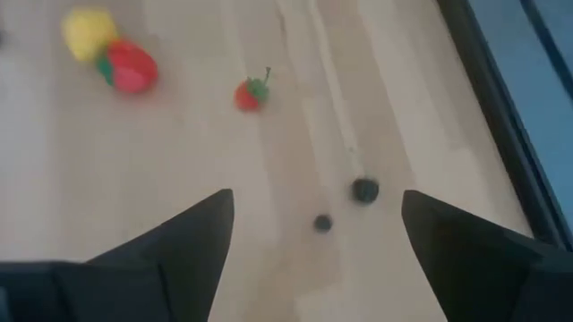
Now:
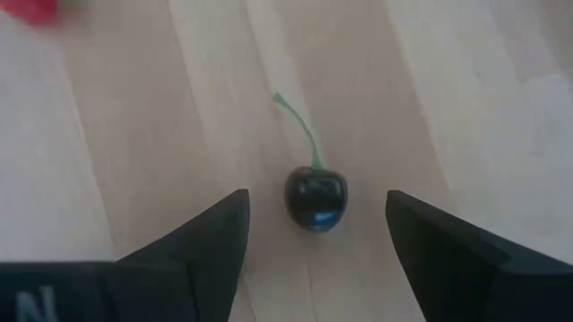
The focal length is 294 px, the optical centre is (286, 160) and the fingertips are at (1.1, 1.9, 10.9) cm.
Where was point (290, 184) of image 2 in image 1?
[354, 186]
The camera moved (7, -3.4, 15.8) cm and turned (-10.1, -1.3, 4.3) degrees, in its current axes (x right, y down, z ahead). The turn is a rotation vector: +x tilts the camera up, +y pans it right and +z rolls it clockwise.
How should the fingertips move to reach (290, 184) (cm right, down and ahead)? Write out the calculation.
Match in image 1: (354, 186)
Lens distortion: small
Corrected for the turn = (354, 186) rotated by (10.1, 1.3, -4.3) degrees = (361, 129)
Shift in x = 361 - 290 = 71 px
Pixels from centre = 361 - 286 = 75 px
Depth = (focal length · move right - pixels from centre · move ahead) / shift = (294 · 7 - 75 · 15.8) / 71 = (2058 - 1185) / 71 = 873 / 71 = 12.3 cm
Right of the camera = (x - centre x) · depth / focal length = (290 - 286) · 12.3 / 294 = 0.2 cm
Down from the camera = (y - centre y) · depth / focal length = (184 - 160) · 12.3 / 294 = 1.0 cm
Offset = (right, down, depth) - fingertips = (0.2, 1.0, 12.3) - (1.1, 1.9, 10.9) = (-0.9, -0.9, 1.4) cm
Would the fingertips close on that exact spot? no
